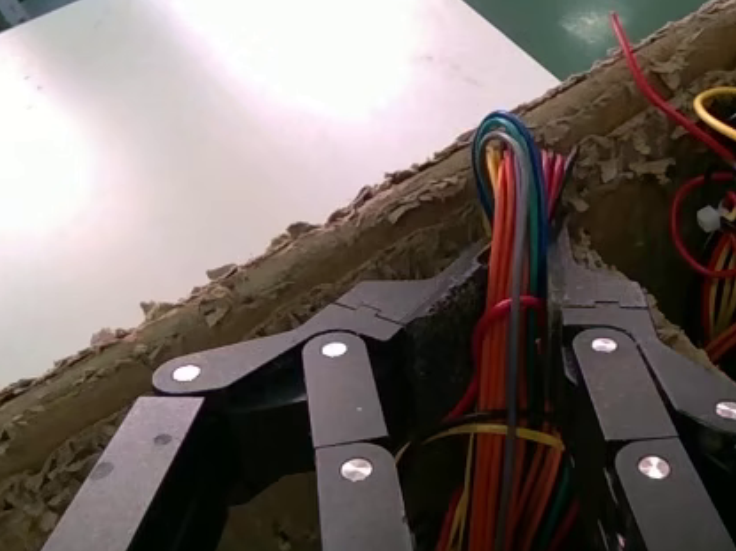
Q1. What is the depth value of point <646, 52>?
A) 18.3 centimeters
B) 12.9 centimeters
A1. A

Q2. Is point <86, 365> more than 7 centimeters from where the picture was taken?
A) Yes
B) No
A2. A

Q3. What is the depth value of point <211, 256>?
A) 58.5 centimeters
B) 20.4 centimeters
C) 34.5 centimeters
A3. A

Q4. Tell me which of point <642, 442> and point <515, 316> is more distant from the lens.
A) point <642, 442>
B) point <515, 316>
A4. B

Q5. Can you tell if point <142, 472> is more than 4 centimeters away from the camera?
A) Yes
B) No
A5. A

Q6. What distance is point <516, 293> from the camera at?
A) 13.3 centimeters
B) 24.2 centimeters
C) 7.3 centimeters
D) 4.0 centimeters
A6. A

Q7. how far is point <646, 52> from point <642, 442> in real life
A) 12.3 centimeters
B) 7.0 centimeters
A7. A

